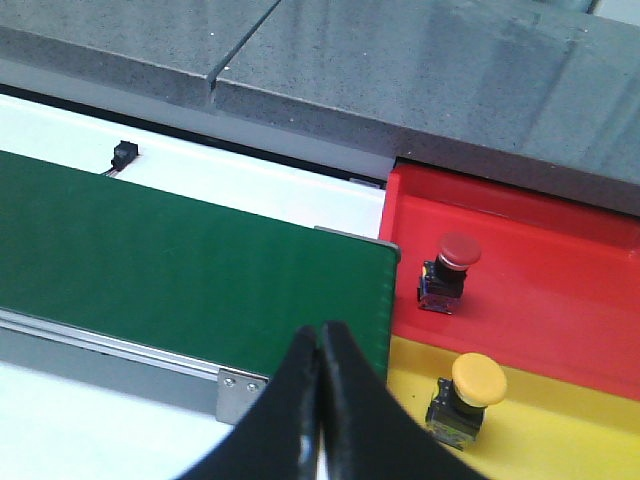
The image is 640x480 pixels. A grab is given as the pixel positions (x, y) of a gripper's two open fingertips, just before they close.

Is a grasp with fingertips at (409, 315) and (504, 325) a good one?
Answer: No

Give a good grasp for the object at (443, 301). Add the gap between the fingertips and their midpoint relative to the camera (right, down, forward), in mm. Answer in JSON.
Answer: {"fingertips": [[419, 270], [479, 272]], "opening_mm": 58, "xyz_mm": [121, 39, 448]}

